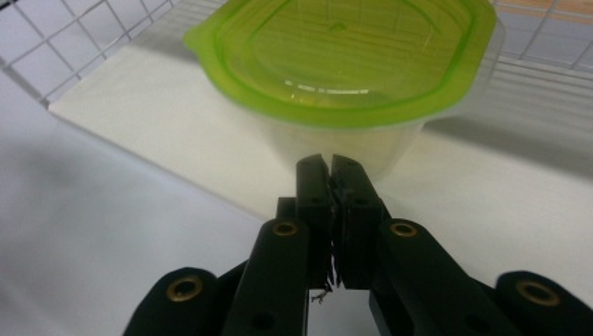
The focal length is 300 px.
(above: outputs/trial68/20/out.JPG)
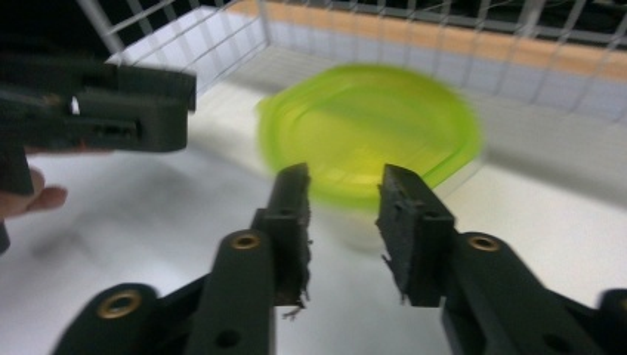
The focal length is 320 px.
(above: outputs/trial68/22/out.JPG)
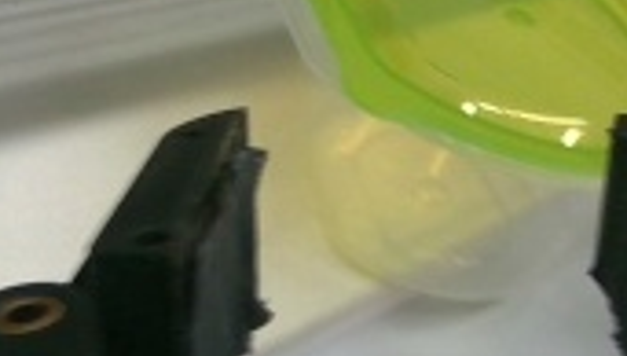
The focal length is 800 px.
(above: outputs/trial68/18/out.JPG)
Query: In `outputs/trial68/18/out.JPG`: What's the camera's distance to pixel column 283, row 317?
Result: 17.6 centimetres
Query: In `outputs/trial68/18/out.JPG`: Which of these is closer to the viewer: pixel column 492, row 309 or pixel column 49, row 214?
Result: Pixel column 49, row 214
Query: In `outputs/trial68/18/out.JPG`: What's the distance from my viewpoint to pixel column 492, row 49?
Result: 16.0 centimetres
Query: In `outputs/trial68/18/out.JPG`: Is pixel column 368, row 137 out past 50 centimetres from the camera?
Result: Nope
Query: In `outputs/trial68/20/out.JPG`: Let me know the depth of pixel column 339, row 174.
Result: 9.5 centimetres
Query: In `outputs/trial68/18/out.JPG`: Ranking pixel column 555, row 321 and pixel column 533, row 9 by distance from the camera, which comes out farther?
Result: Pixel column 555, row 321
